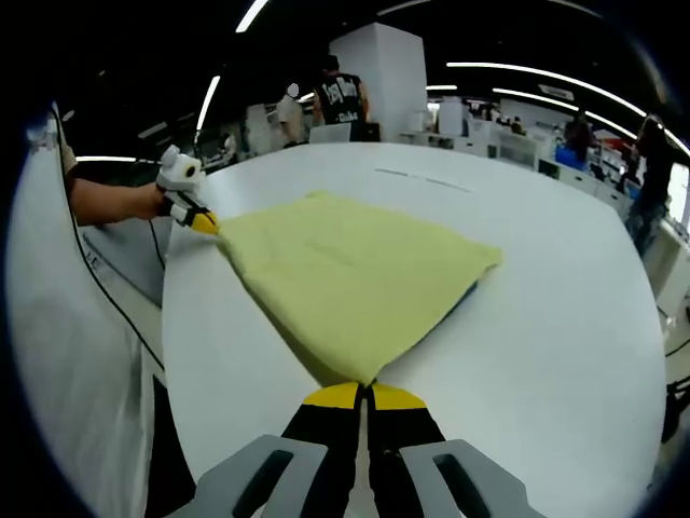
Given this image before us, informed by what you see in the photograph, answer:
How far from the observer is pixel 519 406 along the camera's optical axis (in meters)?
0.10

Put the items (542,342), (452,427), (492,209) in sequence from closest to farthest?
(452,427) → (542,342) → (492,209)

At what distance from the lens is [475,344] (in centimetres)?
13.8

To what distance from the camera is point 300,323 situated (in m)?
0.16

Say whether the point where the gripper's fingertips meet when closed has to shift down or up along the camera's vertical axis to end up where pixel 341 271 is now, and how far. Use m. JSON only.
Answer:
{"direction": "up", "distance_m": 0.058}

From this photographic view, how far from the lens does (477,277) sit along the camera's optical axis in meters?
0.18

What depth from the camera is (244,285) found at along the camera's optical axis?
225 millimetres

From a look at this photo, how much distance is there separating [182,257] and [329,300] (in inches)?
12.56

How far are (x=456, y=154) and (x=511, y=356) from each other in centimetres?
92.8

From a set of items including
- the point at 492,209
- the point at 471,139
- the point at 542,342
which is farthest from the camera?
the point at 471,139

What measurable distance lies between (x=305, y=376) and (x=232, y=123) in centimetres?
590.8

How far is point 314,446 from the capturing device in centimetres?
5.5

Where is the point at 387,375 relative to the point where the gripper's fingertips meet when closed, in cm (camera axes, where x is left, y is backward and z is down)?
(-0.8, -0.3, 0.7)

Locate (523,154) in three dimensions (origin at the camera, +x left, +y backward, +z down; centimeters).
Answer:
(-154.6, -147.4, -110.4)

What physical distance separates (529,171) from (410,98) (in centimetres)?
290.7

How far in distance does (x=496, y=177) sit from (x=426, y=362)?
2.014ft

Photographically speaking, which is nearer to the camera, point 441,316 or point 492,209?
point 441,316

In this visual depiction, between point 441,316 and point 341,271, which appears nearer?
point 441,316

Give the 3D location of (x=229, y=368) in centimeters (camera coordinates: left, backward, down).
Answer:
(9.8, -14.6, 7.3)

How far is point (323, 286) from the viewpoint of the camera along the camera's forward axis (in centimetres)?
18.9

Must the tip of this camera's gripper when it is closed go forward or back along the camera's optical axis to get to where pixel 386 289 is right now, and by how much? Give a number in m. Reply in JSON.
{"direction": "forward", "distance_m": 0.049}

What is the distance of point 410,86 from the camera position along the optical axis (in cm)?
246.4

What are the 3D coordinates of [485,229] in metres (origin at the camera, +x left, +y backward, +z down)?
(-0.181, -0.279, -0.063)

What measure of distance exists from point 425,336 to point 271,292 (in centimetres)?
13.4

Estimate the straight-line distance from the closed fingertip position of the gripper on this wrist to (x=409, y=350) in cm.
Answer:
2.9

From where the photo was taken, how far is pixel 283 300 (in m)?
0.18

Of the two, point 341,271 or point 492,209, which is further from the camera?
point 492,209
